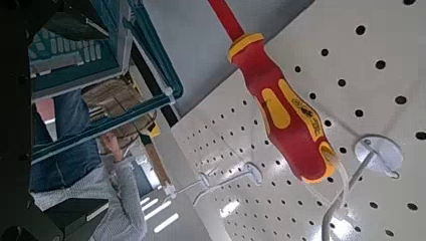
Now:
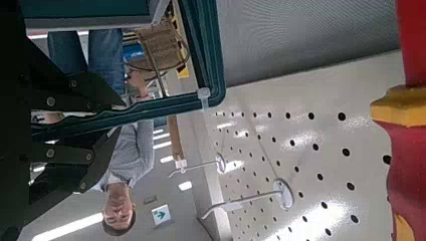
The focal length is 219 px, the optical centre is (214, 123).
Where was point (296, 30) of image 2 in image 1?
[220, 55]
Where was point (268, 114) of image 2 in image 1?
[221, 116]
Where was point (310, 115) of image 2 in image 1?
[245, 103]
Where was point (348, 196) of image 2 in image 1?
hidden
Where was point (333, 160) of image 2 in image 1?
hidden
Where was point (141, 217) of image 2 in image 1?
out of view
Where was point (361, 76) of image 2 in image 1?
hidden
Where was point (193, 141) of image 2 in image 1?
[181, 194]
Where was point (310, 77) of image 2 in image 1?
[235, 78]
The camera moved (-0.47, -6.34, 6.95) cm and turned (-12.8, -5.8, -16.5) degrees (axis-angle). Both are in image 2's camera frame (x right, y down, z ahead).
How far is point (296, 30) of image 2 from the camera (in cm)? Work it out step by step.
Match in image 1: (220, 55)
Lens distortion: small
Corrected for the turn = (220, 55) rotated by (12.8, 5.8, 16.5) degrees = (273, 4)
Parallax in y = 4 - 30 = -26 px
Pixels from centre = 4 - 123 = -119 px
Depth = (focal length * move down - pixels from centre * move ahead) / parallax = (219 * (-6.34) - (-119) * 6.95) / (-26) = (-1388.46 - (-827.05)) / (-26) = -561.41 / (-26) = 21.6 cm
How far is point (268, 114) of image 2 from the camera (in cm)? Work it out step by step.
Match in image 1: (221, 116)
Lens distortion: small
Corrected for the turn = (221, 116) rotated by (12.8, 5.8, 16.5) degrees = (253, 72)
Parallax in y = 72 - 114 = -42 px
Pixels from centre = 72 - 123 = -51 px
Depth = (focal length * move down - pixels from centre * move ahead) / parallax = (219 * (-6.34) - (-51) * 6.95) / (-42) = (-1388.46 - (-354.45)) / (-42) = -1034.01 / (-42) = 24.6 cm
